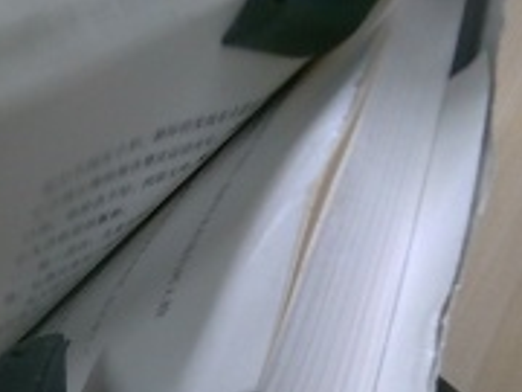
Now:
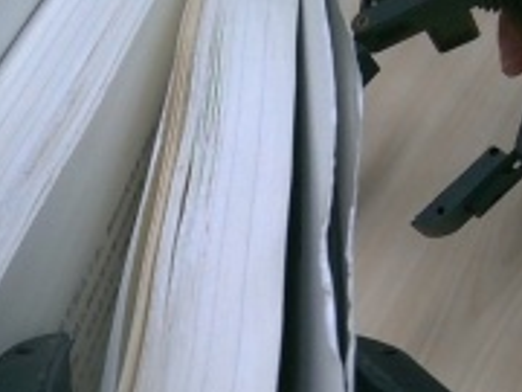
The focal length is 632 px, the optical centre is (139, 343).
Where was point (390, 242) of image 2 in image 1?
[509, 184]
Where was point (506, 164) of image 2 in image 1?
moved
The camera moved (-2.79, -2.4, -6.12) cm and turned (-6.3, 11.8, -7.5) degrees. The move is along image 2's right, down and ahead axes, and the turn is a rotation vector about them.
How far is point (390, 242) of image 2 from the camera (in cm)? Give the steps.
Same point in image 1: (509, 184)
Lens distortion: small
Without the rotation = (509, 184) rotated by (6.3, -11.8, 7.5) degrees = (379, 166)
Parallax in y = 166 − 242 = -76 px
Pixels from centre = 166 − 343 = -177 px
Depth = (focal length × move down − pixels from centre × move ahead) ÷ parallax = (632 × (-2.4) − (-177) × (-6.12)) ÷ (-76) = (-1516.8 − 1083.24) ÷ (-76) = -2600.04 ÷ (-76) = 34.2 cm
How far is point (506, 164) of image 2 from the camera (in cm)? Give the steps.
Same point in image 1: it moved, so can't triangulate
Estimated depth ≈ 23.5 cm
